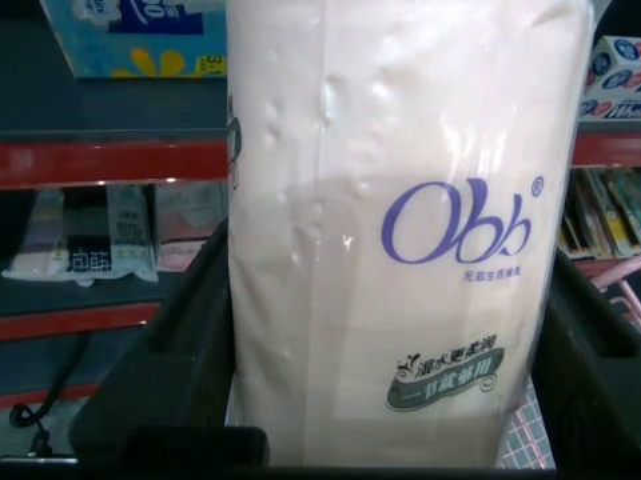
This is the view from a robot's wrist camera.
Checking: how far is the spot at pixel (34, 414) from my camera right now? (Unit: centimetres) 101.7
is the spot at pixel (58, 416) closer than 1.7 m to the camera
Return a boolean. true
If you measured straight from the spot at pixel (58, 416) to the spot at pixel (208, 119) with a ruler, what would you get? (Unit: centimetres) 96.3
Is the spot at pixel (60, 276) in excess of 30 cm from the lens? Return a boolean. true
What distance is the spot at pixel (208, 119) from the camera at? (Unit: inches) 15.5
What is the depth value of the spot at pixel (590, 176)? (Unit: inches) 37.8
